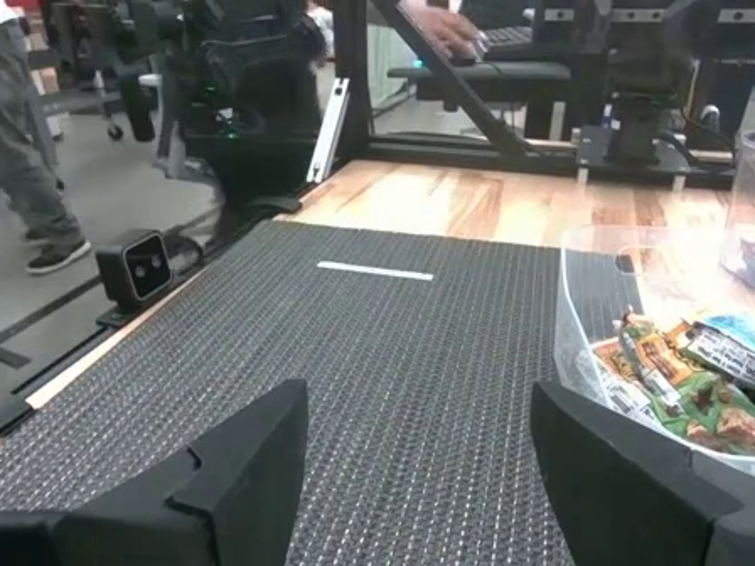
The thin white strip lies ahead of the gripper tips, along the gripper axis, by 38 cm.
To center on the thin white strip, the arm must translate left.
